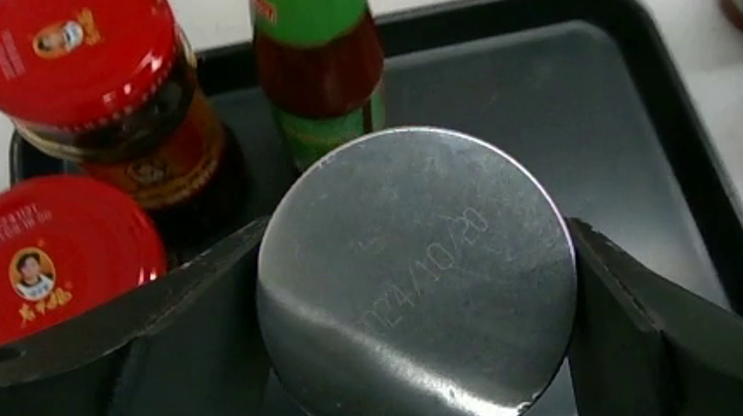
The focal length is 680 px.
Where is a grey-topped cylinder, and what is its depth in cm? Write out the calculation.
Position in the image: (415, 332)
Endpoints: (258, 292), (576, 292)
Size in pixels = 576 − 258 = 318 px
Physical size ≈ 5.5 cm
Depth = focal length × physical size / size in pixels = 680 × 5.5 / 318 = 11.8 cm
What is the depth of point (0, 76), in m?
0.22
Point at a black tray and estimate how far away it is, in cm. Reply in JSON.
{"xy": [593, 133], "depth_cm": 37.3}
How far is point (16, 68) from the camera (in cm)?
21.7
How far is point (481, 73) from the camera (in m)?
0.38
